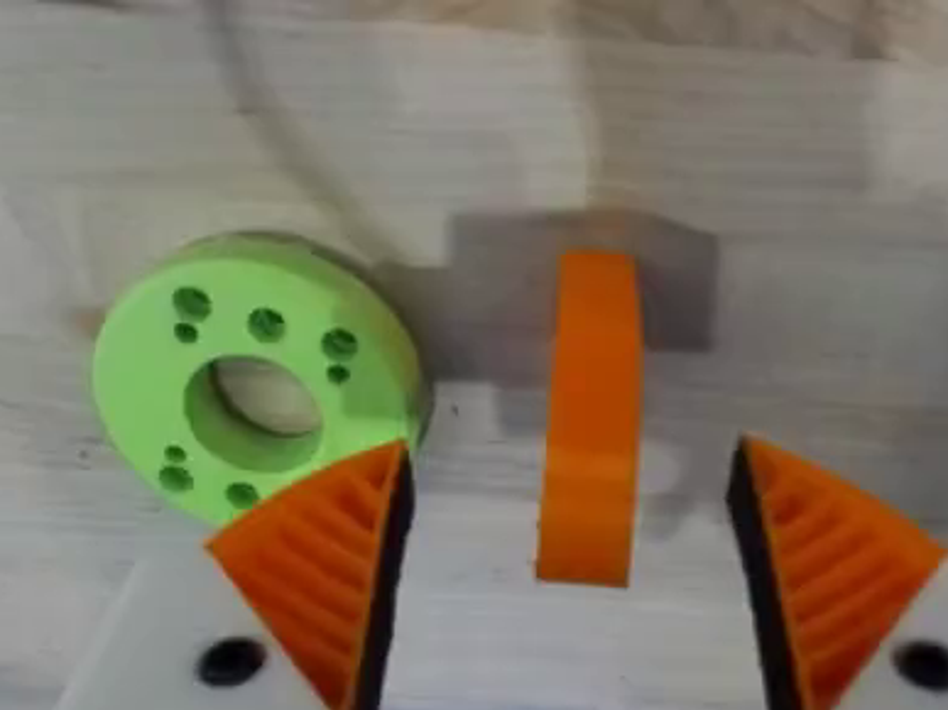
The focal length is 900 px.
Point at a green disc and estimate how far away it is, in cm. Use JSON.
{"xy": [243, 297], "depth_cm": 22.7}
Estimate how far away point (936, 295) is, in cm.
24.3
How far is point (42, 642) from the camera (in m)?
0.324
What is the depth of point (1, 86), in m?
0.222
